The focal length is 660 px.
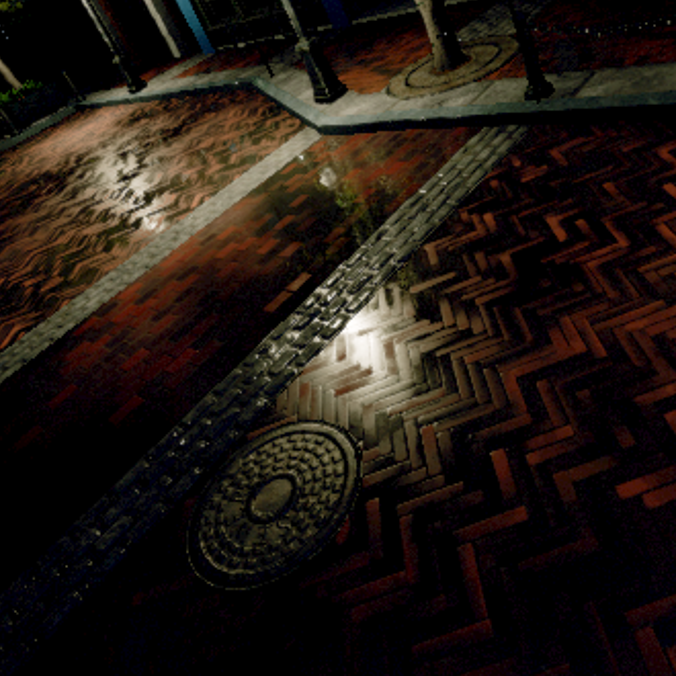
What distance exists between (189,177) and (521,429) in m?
7.00

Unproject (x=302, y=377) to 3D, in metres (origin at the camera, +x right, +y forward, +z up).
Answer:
(-0.22, 4.59, -0.24)

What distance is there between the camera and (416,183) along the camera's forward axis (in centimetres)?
609

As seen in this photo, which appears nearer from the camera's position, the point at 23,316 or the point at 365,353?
the point at 365,353

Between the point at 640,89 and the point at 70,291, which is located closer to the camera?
the point at 640,89

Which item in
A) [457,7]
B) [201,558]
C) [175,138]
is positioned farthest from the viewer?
[175,138]

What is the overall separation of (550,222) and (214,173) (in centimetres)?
546

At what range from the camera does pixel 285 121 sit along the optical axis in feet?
31.0

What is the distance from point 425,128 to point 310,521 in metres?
4.87

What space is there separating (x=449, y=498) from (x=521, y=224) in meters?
2.38

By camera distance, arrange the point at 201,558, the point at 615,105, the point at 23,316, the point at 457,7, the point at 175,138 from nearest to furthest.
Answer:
the point at 201,558 → the point at 615,105 → the point at 23,316 → the point at 457,7 → the point at 175,138

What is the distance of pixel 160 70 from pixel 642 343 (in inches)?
663

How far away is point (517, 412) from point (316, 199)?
3.90m

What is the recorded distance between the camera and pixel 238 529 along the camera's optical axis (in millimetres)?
3813

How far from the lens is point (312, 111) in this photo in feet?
28.8

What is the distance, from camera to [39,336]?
272 inches

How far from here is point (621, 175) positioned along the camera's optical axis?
4762mm

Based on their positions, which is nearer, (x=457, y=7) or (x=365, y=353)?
(x=365, y=353)

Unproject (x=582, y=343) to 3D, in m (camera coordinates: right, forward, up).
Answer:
(1.41, 3.68, -0.02)

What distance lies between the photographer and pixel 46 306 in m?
7.52

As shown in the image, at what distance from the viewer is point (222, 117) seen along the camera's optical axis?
36.4 ft

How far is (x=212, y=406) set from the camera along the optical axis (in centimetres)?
477

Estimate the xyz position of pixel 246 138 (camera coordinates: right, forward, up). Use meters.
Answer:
(-1.33, 9.56, 2.99)
